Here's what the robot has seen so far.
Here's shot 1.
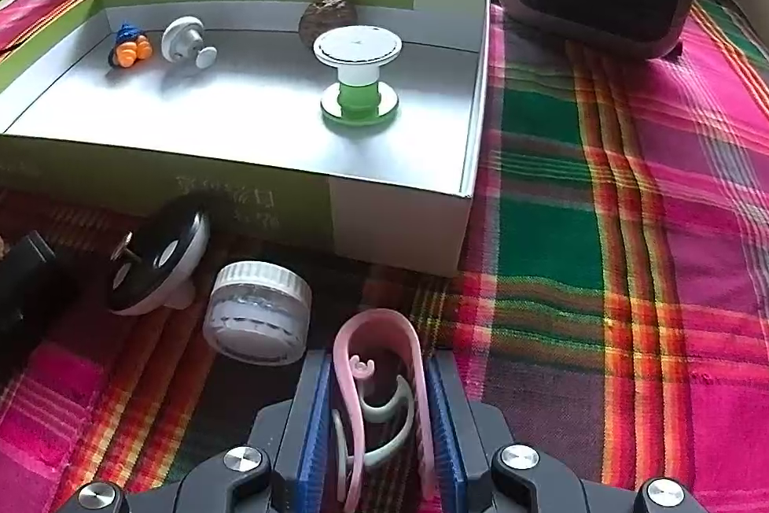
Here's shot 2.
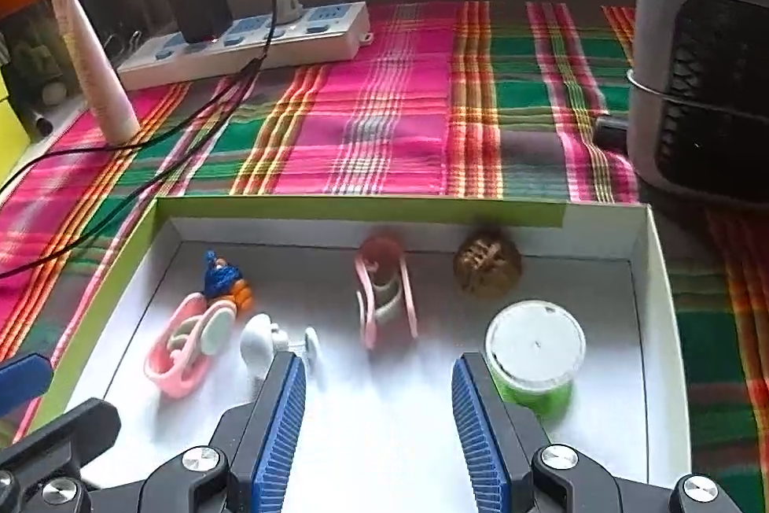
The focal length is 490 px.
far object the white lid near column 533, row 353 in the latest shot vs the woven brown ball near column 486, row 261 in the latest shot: the woven brown ball
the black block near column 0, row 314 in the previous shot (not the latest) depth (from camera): 11.2 centimeters
